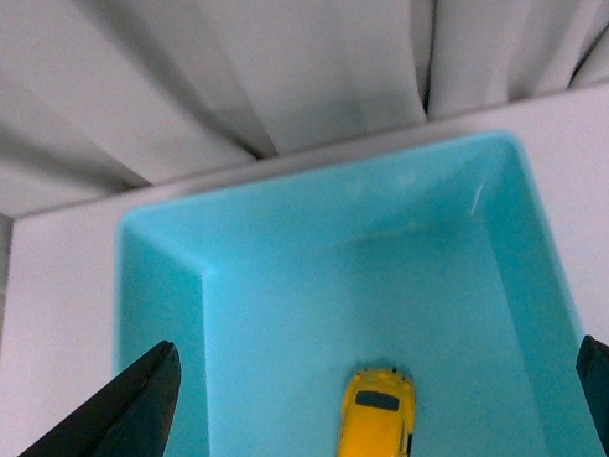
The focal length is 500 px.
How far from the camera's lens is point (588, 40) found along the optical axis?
0.330m

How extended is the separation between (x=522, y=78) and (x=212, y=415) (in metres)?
0.333

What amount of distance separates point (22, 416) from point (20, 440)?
1.7 centimetres

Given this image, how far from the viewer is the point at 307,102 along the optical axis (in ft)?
1.083

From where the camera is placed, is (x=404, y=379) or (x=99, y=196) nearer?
(x=404, y=379)

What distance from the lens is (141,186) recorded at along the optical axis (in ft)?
1.439

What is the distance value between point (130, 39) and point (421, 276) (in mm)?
241

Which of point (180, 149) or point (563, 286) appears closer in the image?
point (563, 286)

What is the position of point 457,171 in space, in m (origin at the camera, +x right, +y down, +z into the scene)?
(0.095, -0.035, 0.302)

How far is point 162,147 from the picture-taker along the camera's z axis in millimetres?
362

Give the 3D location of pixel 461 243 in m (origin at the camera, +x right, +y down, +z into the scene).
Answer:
(0.115, 0.011, 0.359)

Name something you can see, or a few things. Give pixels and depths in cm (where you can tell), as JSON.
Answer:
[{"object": "yellow beetle toy", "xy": [375, 447], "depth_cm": 28.1}, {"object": "turquoise bin", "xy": [537, 296]}]

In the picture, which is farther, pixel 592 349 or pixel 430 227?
pixel 430 227

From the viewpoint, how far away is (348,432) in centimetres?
28.7

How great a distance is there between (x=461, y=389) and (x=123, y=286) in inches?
8.91

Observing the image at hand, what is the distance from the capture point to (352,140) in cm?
39.5

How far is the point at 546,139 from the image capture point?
377 millimetres

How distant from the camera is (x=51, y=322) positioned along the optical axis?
41.9 centimetres
